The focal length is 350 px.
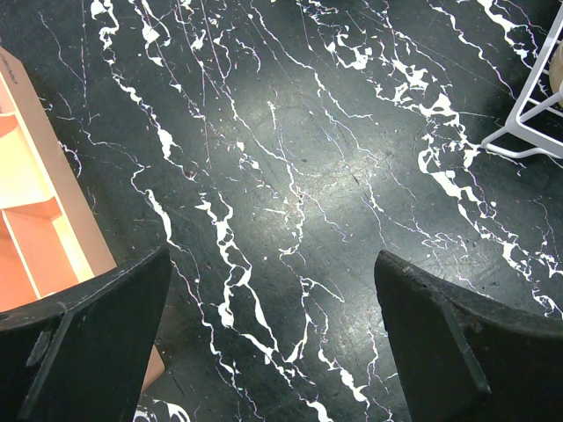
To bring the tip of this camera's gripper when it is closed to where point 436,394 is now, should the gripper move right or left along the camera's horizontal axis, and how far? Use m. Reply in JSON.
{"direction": "right", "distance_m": 0.045}

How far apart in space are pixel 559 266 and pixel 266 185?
0.25 meters

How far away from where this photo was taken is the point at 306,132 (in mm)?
306

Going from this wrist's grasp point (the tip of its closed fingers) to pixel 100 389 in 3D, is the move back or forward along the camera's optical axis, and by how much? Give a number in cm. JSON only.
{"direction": "back", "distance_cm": 5.8}

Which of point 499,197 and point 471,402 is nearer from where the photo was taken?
point 471,402

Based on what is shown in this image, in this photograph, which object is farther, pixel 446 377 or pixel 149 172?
pixel 149 172

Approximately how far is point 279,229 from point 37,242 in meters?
0.19

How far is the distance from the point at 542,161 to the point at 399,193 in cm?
12.6

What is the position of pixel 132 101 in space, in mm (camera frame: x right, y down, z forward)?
(-132, -104, 318)

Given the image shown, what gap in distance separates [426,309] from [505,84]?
0.977 ft

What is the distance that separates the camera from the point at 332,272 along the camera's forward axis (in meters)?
0.29

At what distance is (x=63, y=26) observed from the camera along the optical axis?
332 millimetres

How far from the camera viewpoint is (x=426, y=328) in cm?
9.7

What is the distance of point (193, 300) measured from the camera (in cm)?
29.1

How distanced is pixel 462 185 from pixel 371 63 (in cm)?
13.5

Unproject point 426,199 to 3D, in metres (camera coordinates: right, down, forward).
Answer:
(0.129, -0.012, 0.293)

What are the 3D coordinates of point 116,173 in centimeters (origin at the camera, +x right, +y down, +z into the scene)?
(-14.3, -3.6, 30.9)

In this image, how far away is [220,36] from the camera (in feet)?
1.06

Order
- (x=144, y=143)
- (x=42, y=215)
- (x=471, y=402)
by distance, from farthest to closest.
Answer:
1. (x=144, y=143)
2. (x=42, y=215)
3. (x=471, y=402)

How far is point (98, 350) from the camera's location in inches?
3.54

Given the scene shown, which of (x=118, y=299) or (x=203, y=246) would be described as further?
(x=203, y=246)

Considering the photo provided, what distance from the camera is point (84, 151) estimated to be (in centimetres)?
31.3

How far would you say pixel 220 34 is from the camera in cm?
32.3

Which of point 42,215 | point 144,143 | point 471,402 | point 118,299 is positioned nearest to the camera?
point 471,402

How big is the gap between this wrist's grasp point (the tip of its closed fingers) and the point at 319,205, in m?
0.15

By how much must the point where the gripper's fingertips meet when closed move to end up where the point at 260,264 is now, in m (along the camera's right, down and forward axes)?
(-0.010, 0.024, 0.143)

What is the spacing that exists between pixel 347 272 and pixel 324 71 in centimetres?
18.0
